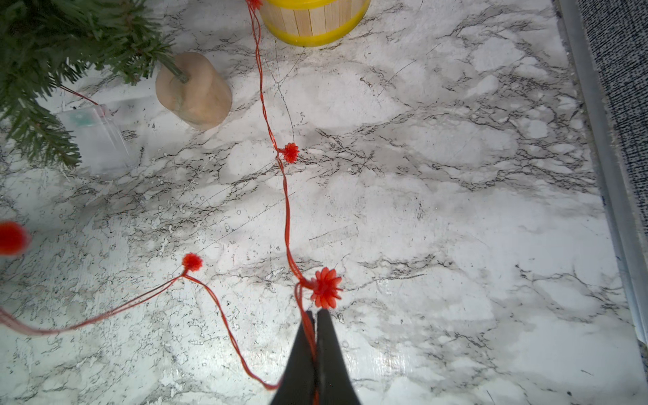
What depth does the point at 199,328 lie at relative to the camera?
0.869 ft

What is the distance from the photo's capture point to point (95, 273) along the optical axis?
0.961 feet

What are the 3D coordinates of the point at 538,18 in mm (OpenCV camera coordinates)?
(284, -211, 288)

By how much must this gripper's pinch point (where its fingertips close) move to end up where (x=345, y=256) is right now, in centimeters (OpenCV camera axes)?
(3.4, 1.3, 16.5)

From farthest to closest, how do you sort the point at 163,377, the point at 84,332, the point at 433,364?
1. the point at 84,332
2. the point at 163,377
3. the point at 433,364

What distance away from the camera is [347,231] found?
0.872 ft

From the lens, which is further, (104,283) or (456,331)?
(104,283)

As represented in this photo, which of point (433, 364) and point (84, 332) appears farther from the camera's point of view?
point (84, 332)

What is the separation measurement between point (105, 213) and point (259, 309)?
9.70 inches

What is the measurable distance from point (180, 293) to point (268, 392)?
14.7cm

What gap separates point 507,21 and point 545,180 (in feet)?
0.650

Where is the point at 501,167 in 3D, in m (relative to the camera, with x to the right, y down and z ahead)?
(0.214, -0.031, 0.260)

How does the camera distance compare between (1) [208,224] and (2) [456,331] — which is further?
(1) [208,224]

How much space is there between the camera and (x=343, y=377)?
6.2 cm

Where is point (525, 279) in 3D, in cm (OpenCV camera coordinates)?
(22.1, 8.2, 23.7)

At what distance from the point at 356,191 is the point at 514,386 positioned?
0.773ft

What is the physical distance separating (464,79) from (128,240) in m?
0.472

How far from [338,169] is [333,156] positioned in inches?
0.67

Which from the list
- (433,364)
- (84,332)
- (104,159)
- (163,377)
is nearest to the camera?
(433,364)

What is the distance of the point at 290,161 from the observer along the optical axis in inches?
11.41

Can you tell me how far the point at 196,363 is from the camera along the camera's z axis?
0.257 metres

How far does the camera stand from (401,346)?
0.237 meters

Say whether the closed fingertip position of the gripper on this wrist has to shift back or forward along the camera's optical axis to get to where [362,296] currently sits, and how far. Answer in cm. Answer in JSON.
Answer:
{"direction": "forward", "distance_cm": 15.5}

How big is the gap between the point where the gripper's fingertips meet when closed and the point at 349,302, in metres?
0.170

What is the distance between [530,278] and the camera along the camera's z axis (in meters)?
0.237

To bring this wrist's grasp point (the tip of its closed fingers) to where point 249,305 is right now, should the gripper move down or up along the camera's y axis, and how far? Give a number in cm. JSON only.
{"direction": "down", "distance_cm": 6.7}

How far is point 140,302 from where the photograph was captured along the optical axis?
279mm
